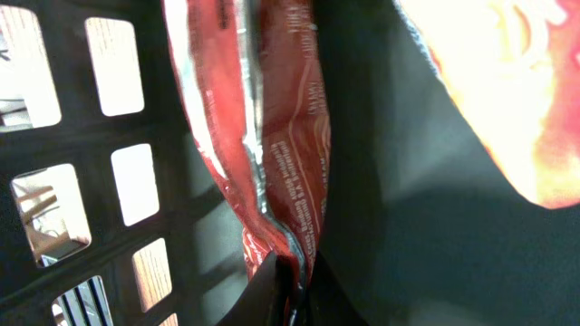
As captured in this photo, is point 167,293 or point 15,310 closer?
point 15,310

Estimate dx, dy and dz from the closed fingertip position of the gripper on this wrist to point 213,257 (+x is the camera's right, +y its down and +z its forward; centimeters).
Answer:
(-3.2, 0.5, 2.7)

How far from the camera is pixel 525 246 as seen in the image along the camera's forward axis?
0.255 feet

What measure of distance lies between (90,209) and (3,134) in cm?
2.7

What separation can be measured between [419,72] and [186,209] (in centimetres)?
9.0

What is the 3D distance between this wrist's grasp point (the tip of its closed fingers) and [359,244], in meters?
0.024

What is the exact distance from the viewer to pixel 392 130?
82 mm

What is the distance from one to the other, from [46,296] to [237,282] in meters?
0.067

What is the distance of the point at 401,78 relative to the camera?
3.04 inches

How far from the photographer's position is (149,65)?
0.290 ft

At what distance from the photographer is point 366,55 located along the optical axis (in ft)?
0.259

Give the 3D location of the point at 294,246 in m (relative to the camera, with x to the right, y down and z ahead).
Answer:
(0.000, 0.021, 0.075)

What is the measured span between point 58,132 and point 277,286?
66mm

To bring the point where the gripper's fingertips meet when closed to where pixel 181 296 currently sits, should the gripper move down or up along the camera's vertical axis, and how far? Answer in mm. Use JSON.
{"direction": "down", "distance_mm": 20}

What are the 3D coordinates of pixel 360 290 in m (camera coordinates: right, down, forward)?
(0.024, 0.044, 0.103)

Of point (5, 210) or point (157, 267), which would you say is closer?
point (5, 210)

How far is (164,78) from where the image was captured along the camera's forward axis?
93 mm

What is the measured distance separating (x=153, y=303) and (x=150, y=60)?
8.4cm

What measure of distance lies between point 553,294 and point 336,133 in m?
0.073

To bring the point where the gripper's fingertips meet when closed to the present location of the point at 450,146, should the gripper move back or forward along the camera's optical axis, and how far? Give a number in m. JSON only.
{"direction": "back", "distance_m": 0.018}

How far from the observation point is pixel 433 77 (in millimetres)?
74

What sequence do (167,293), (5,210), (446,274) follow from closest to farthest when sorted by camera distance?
(5,210)
(446,274)
(167,293)

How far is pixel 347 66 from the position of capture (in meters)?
0.082

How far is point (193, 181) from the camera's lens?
0.358 ft

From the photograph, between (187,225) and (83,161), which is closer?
(83,161)

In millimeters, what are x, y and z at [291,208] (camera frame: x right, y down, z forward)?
(0, 11, 75)

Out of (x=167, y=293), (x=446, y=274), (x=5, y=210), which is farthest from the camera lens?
(x=167, y=293)
